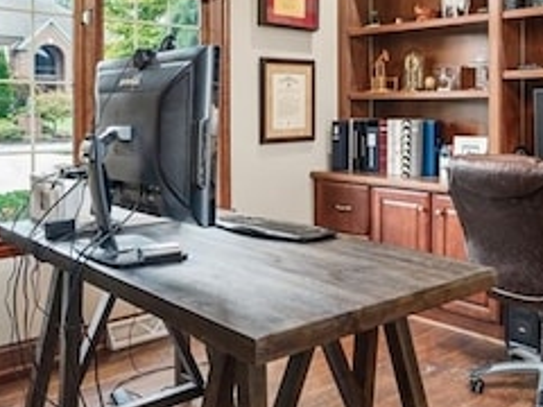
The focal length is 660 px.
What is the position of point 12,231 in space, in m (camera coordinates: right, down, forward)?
(-0.85, 0.07, 2.34)

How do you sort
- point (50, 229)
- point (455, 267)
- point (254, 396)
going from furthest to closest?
point (50, 229)
point (455, 267)
point (254, 396)

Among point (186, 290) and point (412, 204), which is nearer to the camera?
point (186, 290)

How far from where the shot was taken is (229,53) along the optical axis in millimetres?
3739

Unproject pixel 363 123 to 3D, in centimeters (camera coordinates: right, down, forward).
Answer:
(59, -52, 414)

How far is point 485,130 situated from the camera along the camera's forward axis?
381 centimetres

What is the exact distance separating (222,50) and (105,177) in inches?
72.3

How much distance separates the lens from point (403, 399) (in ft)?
6.04

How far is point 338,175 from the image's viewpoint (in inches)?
161

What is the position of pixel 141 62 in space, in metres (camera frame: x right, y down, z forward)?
(-0.38, -0.42, 1.95)

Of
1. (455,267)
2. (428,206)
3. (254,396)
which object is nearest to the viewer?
(254,396)

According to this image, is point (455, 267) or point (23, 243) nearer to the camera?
point (455, 267)

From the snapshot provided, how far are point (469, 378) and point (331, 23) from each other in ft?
7.72

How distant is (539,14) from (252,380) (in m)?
2.64

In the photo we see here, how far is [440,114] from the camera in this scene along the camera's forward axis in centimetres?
411

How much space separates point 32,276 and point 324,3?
2329 millimetres

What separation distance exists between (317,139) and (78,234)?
2.30 m

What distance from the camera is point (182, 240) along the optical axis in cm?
212

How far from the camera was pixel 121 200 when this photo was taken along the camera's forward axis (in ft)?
6.81

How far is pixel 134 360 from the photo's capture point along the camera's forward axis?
11.1 feet

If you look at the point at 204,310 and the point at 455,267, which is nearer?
the point at 204,310

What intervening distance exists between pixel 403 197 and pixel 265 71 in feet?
3.64

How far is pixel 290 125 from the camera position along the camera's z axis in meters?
4.08
